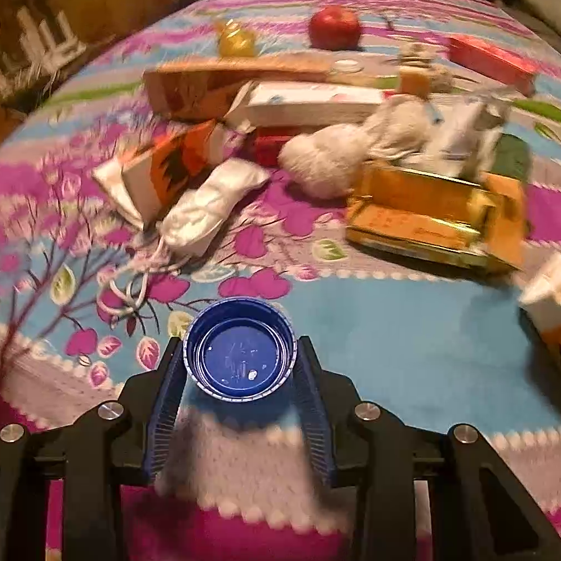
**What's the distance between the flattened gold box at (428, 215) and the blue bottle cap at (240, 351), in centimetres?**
12.5 cm

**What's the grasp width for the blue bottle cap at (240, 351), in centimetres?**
3.9 cm

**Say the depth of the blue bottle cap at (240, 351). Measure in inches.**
4.8 in

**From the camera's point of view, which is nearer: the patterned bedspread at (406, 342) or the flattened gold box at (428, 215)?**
the patterned bedspread

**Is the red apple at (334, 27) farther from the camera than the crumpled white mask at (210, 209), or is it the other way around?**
the red apple

